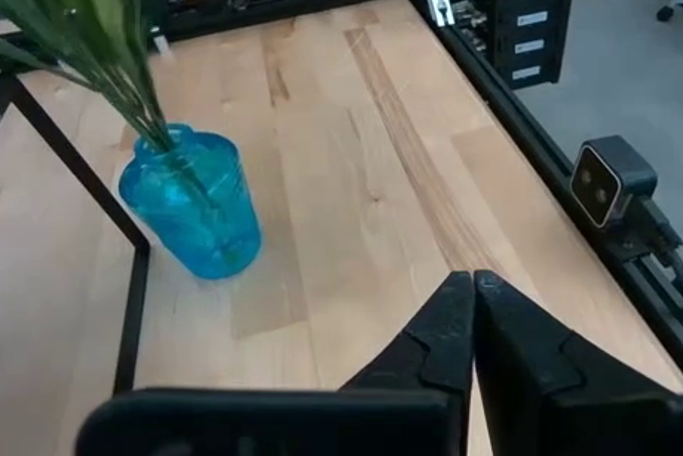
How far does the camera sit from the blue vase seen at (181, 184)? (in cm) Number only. 27.2
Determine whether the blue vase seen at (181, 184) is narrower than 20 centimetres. yep
